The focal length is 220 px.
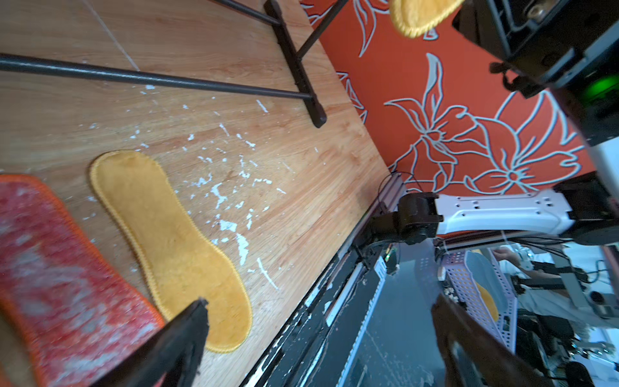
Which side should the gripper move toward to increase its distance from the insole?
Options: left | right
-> right
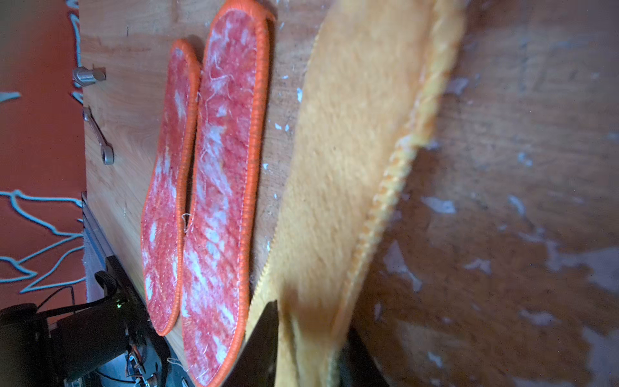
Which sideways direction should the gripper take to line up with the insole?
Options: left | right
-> left
